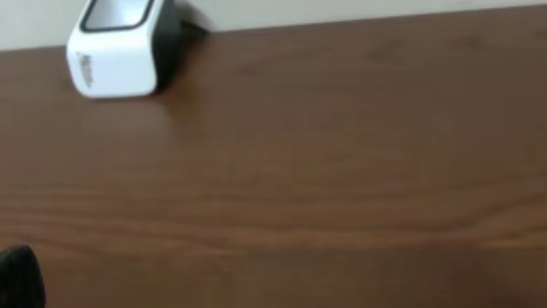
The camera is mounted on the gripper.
In camera coordinates, the point at x=427, y=173 has a depth of 0.363 m.
From the camera's viewpoint, the farther of the point at x=495, y=183 and the point at x=94, y=5 is the point at x=94, y=5.
A string stretched from the point at x=542, y=178 to the point at x=427, y=173 would measure 0.073 m.
